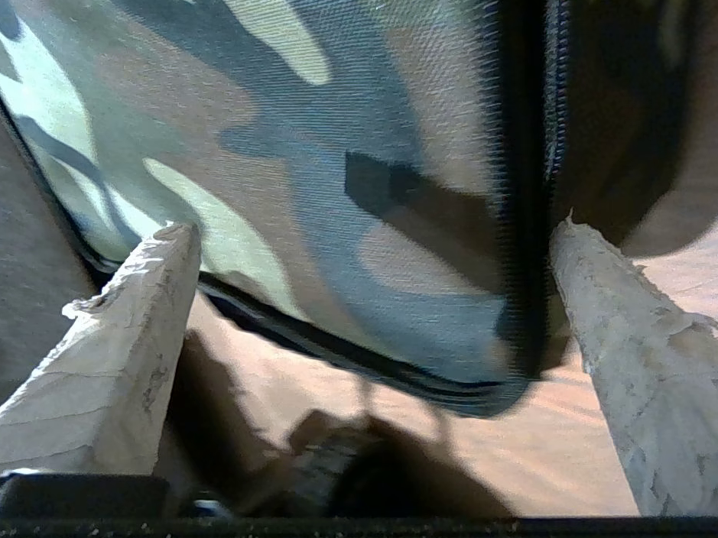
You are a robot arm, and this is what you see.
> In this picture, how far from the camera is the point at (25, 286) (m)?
It's 0.635 metres away.
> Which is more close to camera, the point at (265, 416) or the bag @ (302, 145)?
It's the bag @ (302, 145).
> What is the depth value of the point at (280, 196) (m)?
Roughly 0.189 metres from the viewpoint.
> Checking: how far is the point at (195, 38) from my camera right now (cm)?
I'd say 16.9 centimetres.
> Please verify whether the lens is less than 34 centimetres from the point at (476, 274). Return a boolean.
true
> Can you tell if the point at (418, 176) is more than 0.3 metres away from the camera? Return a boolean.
false
